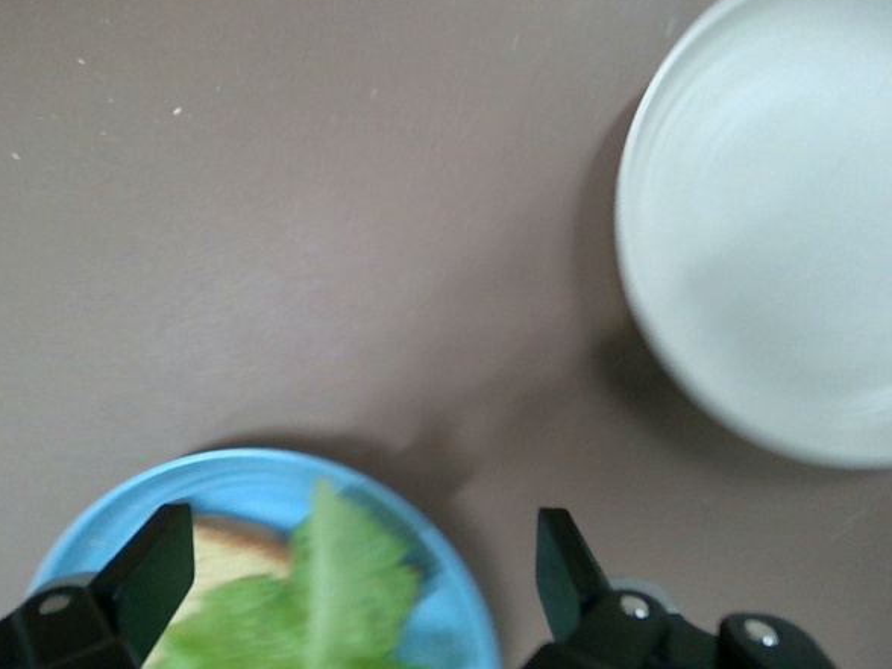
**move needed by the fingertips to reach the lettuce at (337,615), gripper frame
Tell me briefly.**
1.7 cm left, 6.5 cm down and 5.3 cm forward in the hand's frame.

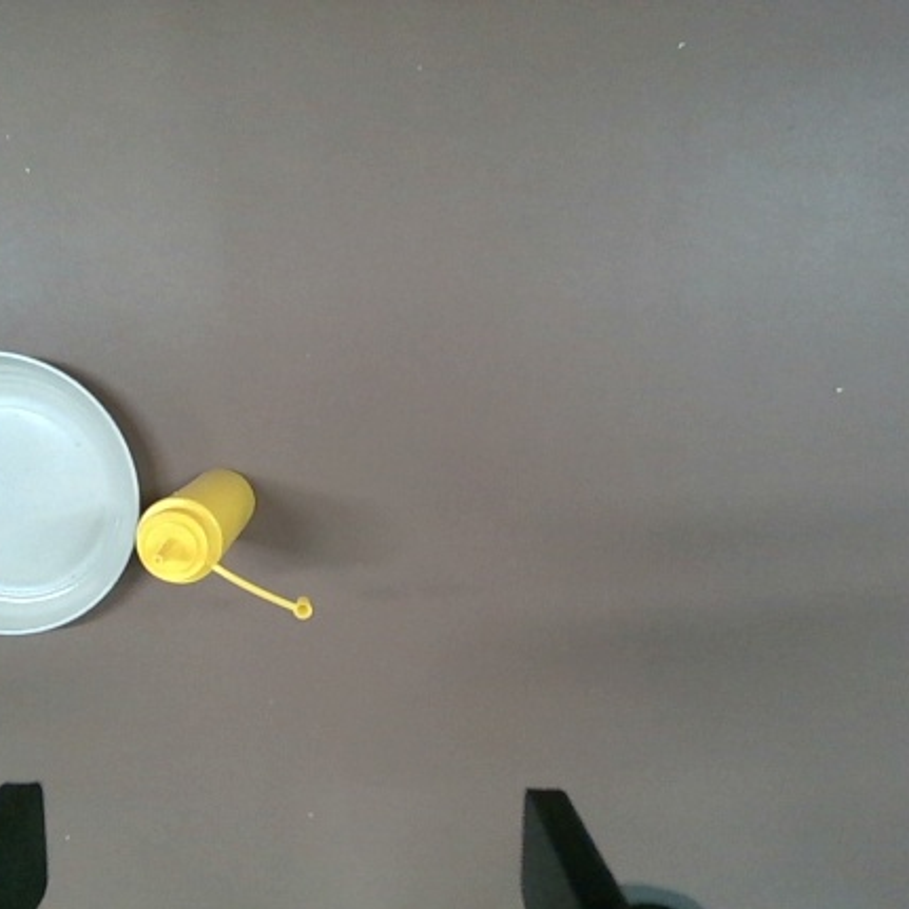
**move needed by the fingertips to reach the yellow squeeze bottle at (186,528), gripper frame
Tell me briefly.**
7.0 cm left, 1.9 cm up and 27.1 cm forward in the hand's frame.

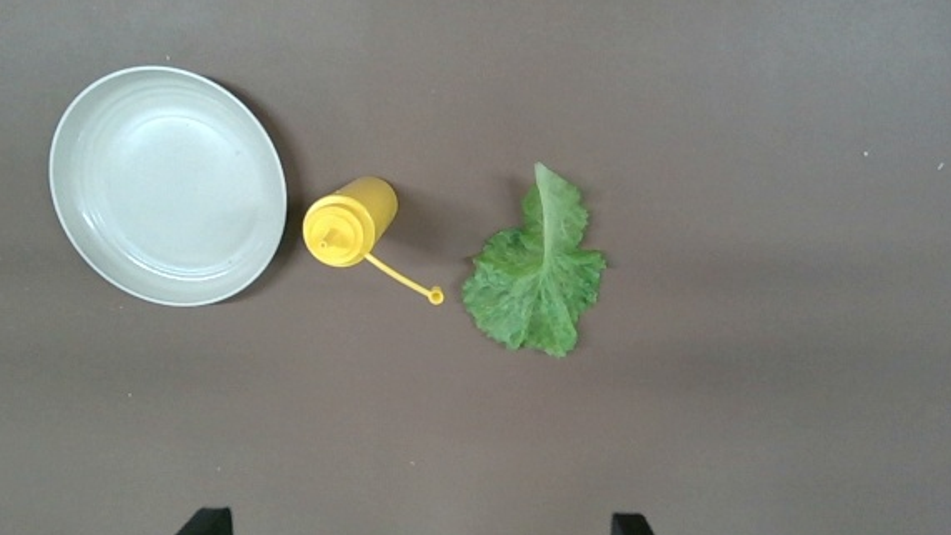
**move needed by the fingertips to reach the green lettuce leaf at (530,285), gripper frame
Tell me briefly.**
6.6 cm right, 2.0 cm up and 39.5 cm forward in the hand's frame.

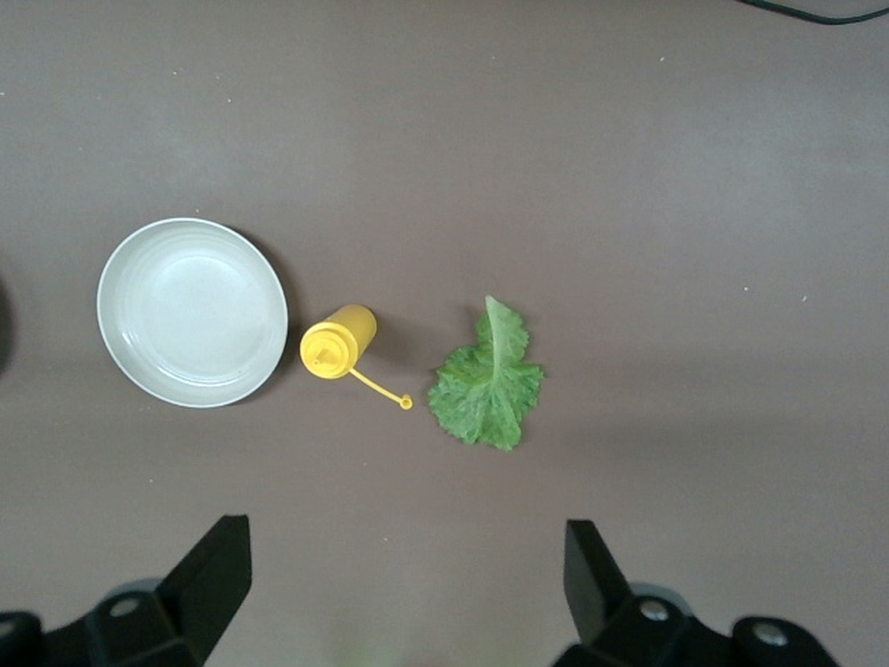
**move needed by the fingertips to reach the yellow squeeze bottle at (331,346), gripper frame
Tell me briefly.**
7.9 cm left, 2.0 cm up and 26.7 cm forward in the hand's frame.

